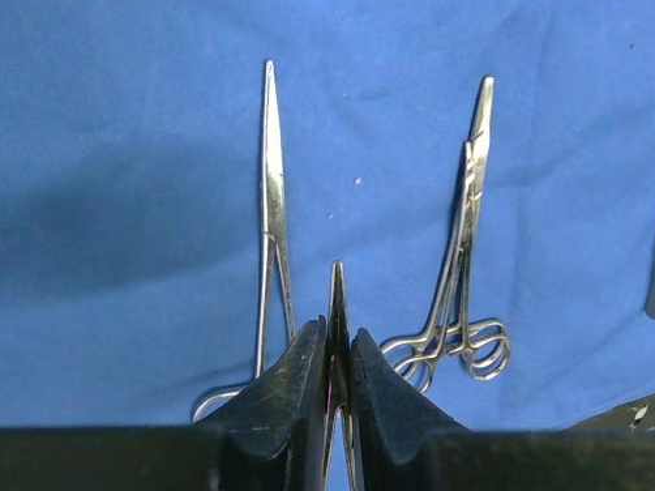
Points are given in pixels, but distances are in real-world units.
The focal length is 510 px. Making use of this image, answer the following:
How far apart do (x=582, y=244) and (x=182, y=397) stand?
18.8 cm

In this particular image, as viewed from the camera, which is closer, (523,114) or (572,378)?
(523,114)

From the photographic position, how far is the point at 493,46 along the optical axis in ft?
0.56

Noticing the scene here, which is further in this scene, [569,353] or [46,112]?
[569,353]

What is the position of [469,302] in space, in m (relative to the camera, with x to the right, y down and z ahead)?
(0.062, 0.025, 0.223)

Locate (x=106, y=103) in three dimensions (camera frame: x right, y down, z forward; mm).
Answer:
(-61, -39, 145)

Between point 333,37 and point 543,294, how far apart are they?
0.16 metres

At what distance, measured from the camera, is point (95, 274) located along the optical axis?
6.61 inches

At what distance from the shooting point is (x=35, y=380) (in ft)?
0.59

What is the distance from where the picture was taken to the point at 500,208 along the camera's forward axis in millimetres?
205

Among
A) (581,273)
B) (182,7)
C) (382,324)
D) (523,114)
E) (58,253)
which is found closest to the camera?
(182,7)

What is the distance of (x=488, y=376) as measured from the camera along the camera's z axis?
0.26m

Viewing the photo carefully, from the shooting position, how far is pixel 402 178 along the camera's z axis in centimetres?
18.5

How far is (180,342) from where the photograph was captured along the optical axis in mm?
191

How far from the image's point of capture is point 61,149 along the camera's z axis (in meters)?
0.15

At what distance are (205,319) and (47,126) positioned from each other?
83mm

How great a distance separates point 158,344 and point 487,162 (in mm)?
139

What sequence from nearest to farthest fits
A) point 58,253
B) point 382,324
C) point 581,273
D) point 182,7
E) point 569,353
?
point 182,7, point 58,253, point 382,324, point 581,273, point 569,353

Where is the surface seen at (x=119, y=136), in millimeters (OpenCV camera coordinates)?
(-60, -31, 150)

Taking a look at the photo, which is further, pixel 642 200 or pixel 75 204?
pixel 642 200

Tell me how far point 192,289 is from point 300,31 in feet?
0.30

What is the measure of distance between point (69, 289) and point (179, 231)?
0.131 ft

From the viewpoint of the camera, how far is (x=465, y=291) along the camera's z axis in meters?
0.22
